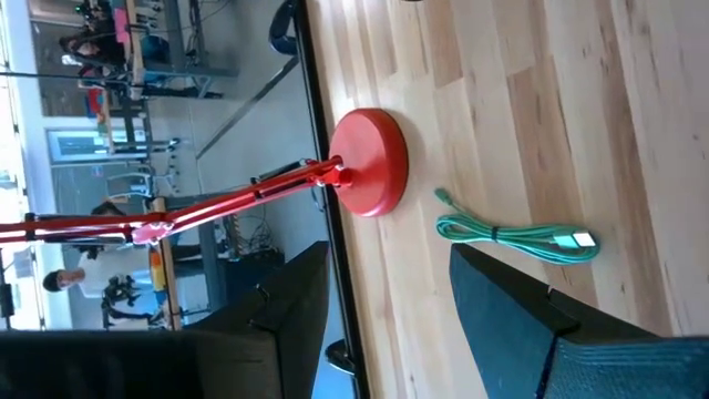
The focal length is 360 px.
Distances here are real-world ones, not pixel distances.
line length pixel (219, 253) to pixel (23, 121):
288 cm
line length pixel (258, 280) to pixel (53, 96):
323 cm
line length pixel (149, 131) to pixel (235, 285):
278 cm
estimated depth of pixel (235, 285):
285 cm
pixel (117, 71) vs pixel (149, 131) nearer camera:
pixel (117, 71)
